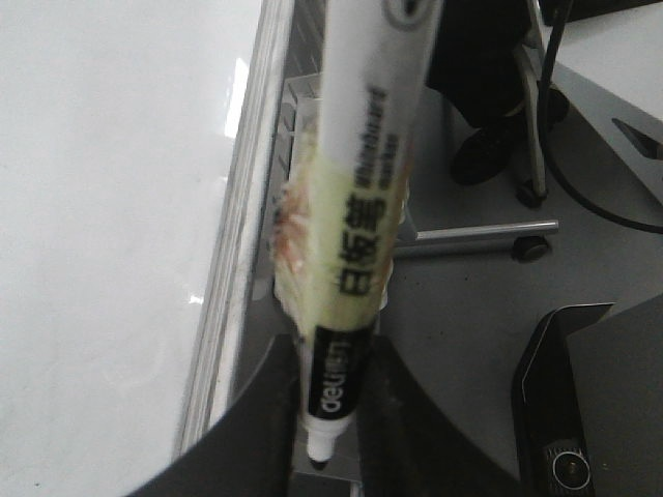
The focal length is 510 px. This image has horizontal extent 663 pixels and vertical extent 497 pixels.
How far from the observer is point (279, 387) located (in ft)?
0.287

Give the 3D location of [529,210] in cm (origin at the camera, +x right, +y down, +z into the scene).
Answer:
(42.5, -3.6, 110.3)

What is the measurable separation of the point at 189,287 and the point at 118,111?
0.294ft

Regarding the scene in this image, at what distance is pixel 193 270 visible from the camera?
0.734 feet

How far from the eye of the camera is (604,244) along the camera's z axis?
40.88 inches

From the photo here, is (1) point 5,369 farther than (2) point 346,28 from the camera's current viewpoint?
Yes

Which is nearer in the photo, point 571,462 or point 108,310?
point 108,310

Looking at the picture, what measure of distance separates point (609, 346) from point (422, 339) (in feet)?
1.433

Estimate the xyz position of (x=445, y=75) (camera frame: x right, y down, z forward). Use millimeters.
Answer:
(191, -256, 861)

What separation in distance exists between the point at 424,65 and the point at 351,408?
6.9cm

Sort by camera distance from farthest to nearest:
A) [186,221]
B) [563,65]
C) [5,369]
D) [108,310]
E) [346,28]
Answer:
[563,65]
[186,221]
[108,310]
[5,369]
[346,28]

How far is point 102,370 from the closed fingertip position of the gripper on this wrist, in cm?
11.8

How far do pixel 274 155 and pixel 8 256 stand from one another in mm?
126

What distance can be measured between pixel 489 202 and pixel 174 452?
104.2 centimetres

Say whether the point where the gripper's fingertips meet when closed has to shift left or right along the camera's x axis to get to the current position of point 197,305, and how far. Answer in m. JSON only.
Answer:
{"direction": "left", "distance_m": 0.057}

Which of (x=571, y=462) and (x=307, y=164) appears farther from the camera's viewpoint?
(x=571, y=462)

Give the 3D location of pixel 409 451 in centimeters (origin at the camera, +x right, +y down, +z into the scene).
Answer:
(1.1, 3.1, 7.2)

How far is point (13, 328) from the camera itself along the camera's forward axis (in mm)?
187

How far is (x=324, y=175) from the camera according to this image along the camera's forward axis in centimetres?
7.2

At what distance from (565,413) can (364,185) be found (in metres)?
0.837

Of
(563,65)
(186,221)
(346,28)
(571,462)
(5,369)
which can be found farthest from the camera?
(571,462)

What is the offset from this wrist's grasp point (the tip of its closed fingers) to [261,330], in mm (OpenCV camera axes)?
(-31, 14, 115)

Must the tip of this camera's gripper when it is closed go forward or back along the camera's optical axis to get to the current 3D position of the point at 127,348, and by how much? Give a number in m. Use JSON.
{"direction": "forward", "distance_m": 0.084}

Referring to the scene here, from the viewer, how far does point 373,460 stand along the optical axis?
0.091m

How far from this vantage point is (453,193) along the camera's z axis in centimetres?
117.4

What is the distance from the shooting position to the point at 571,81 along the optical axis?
36.3cm

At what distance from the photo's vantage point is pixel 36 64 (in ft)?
0.748
